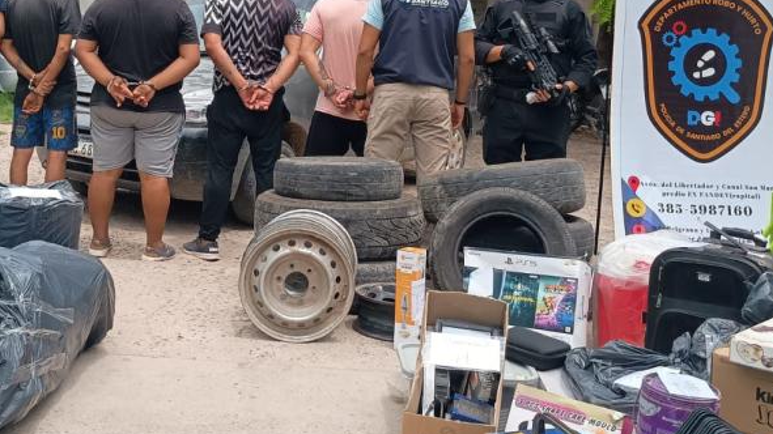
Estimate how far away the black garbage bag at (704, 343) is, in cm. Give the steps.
Endpoints: (723, 318), (685, 372)
Physical size ≈ 25.0 cm
Size in pixels = √((723 - 685)² + (372 - 318)²) = 66 px
Focal length ≈ 1040 px
Distance from the camera = focal length × physical size / size in pixels = 1040 × 25.0 / 66 = 393.9 cm
